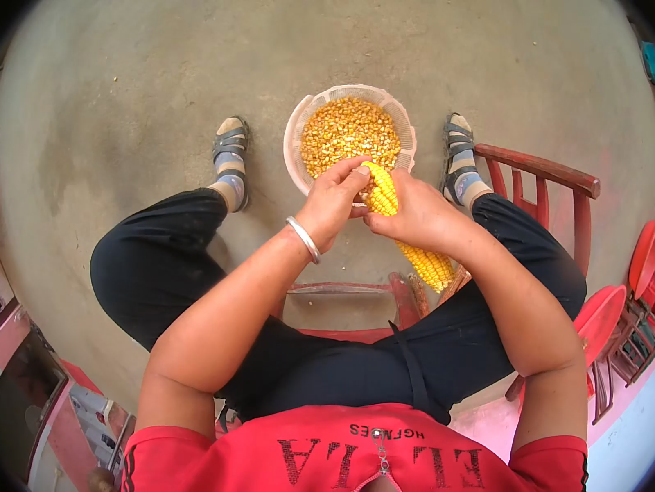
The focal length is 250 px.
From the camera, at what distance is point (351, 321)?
2.725 ft

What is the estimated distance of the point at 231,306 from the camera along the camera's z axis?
223 mm

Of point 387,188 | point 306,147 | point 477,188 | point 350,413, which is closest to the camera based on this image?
point 350,413

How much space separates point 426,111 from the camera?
55.0cm

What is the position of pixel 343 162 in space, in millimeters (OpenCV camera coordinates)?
(21, -108, 311)

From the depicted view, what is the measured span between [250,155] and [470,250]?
0.56 m

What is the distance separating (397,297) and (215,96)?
0.71 metres

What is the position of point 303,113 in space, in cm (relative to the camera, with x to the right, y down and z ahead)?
(-5.1, -28.5, 48.7)

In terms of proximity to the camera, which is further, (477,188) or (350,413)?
(477,188)

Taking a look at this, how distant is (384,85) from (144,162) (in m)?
0.71

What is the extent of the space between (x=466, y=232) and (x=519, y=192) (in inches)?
16.30

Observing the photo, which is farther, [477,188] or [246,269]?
[477,188]

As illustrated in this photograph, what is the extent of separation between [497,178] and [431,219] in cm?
50.6

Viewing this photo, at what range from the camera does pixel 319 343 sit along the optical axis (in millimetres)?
349

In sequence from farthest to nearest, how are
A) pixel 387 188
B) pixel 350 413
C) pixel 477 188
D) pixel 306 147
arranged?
pixel 306 147 → pixel 477 188 → pixel 387 188 → pixel 350 413

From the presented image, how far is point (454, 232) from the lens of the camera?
8.89 inches

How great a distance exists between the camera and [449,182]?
0.57 m

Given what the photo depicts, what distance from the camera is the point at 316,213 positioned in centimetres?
25.7

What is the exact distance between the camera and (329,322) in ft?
2.69

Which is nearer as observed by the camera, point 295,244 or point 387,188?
point 295,244

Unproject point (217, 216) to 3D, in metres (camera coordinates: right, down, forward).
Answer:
(-0.197, -0.055, 0.421)

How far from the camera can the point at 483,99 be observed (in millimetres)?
507

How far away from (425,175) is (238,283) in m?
0.56
